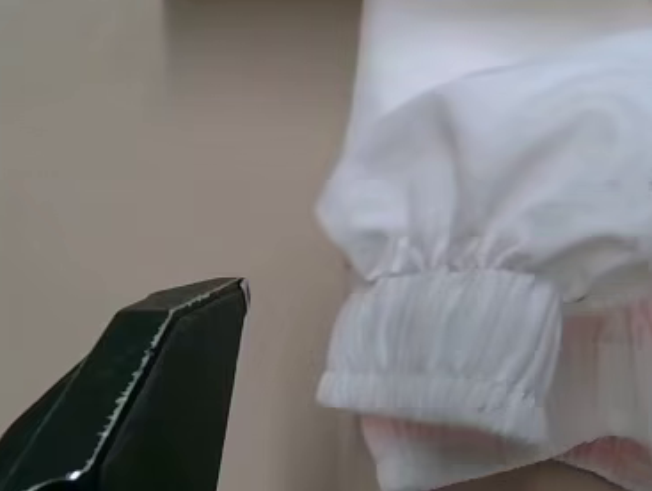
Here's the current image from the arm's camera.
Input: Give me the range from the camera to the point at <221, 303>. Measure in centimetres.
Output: I'd estimate 9.3 centimetres.
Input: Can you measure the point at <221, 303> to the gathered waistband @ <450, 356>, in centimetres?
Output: Straight line: 3.7 centimetres.
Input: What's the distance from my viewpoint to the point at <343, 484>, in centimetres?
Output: I'd say 16.3 centimetres.
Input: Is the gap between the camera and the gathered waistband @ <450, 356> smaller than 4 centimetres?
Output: nope
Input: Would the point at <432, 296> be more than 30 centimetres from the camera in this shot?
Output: nope
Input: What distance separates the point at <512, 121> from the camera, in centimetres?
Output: It's roughly 10.8 centimetres from the lens.
